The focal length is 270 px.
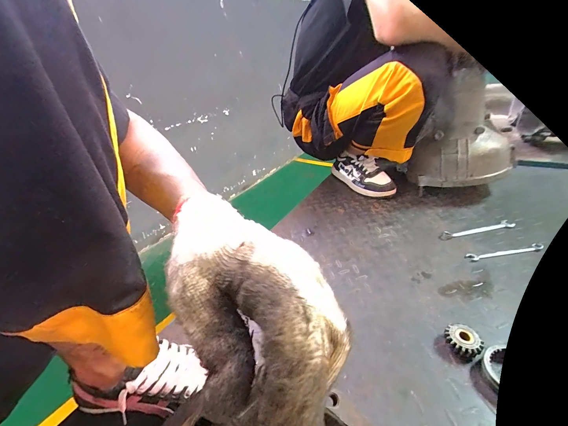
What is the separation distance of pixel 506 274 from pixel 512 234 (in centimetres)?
14.5

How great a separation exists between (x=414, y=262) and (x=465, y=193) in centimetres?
34.4

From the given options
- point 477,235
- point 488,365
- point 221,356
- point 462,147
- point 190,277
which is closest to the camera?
point 221,356

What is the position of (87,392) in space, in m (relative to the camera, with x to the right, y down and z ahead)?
(-0.254, 0.231, 0.343)

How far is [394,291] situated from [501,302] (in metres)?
0.175

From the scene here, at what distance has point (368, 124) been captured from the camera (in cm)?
60.3

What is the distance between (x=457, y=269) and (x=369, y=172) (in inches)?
14.88

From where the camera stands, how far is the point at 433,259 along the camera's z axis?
56.4 cm

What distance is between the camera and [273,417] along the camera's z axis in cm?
9.4

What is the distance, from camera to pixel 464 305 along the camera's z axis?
1.522ft

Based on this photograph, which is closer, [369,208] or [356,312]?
[356,312]

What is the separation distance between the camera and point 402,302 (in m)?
0.487

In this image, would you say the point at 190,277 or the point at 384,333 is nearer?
the point at 190,277

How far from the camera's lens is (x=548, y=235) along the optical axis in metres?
0.571

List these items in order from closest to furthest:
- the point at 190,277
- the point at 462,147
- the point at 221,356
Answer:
the point at 221,356 < the point at 190,277 < the point at 462,147

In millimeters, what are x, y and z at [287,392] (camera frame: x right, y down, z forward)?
(1, 63, 93)

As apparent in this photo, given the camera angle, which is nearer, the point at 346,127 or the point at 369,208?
the point at 346,127

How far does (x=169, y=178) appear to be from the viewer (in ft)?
0.831

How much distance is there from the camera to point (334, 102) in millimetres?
680

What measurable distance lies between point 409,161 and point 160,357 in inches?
31.29

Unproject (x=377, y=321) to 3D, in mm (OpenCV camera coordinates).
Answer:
(163, 188, 463)

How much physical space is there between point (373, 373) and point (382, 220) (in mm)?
396

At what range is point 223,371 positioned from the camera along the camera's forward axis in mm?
121
